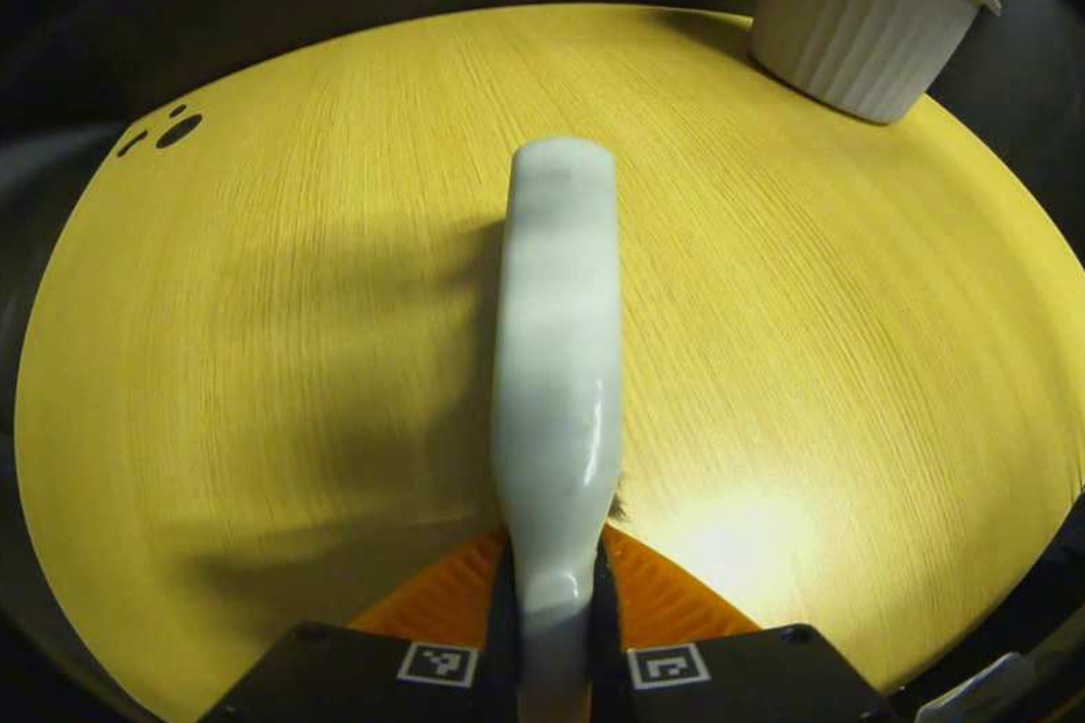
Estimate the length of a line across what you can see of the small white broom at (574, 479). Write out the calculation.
True size ≈ 3.2 cm
Opposite edges: (495, 478), (617, 481)
Size in pixels = √((617 − 495)² + (481 − 478)²) = 122 px
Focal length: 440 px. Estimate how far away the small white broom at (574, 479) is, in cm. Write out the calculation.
Distance = focal length × true size ÷ size in pixels = 440 × 3.2 ÷ 122 = 11.5 cm
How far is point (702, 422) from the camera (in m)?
0.153
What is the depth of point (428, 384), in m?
0.159
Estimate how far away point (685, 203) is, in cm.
19.4
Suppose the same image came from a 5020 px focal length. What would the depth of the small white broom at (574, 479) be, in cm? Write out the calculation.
Distance = focal length × true size ÷ size in pixels = 5020 × 3.2 ÷ 122 = 131.7 cm
